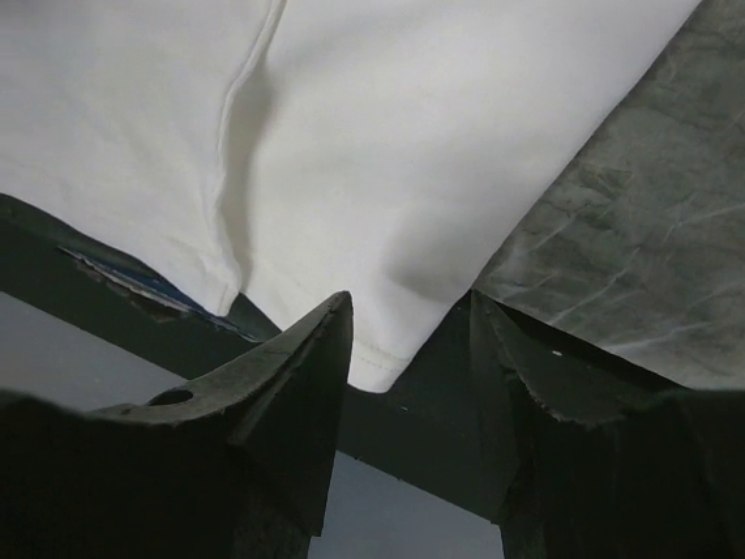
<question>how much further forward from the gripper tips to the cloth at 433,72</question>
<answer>4.1 cm</answer>
